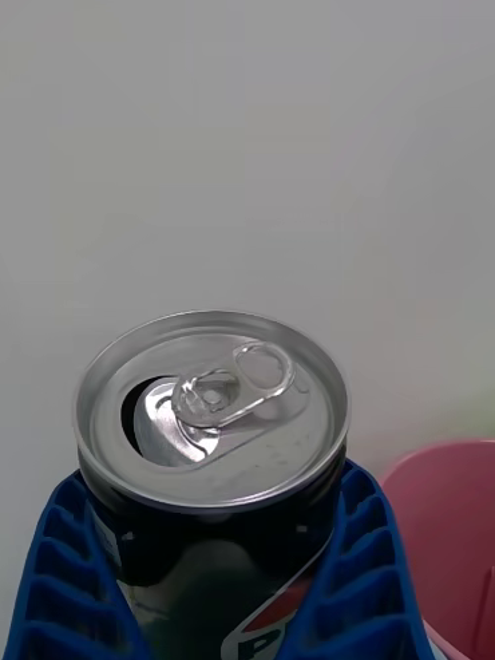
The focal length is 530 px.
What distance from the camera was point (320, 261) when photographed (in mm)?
304

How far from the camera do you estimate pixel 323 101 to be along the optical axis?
0.272 meters

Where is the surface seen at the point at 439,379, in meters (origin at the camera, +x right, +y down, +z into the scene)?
(0.135, 0.034, 0.380)

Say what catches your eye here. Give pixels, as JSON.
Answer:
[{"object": "can", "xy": [212, 459]}]

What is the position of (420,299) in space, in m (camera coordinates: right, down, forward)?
(0.112, -0.021, 0.347)

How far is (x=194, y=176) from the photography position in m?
0.260

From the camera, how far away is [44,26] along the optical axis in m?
0.217

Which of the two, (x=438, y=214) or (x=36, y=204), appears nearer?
(x=36, y=204)

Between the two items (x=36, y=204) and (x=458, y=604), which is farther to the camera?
(x=458, y=604)

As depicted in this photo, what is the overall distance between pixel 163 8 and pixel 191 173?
0.076m

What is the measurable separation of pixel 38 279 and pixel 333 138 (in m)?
0.171

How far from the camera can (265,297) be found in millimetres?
296

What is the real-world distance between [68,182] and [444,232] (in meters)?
0.230

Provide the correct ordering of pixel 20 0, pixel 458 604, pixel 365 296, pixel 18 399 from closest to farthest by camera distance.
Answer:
pixel 20 0 → pixel 18 399 → pixel 365 296 → pixel 458 604

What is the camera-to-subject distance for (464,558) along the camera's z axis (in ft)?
1.202

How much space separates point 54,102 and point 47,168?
2.9cm

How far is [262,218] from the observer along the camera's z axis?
280mm

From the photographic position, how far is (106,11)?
22.4 centimetres
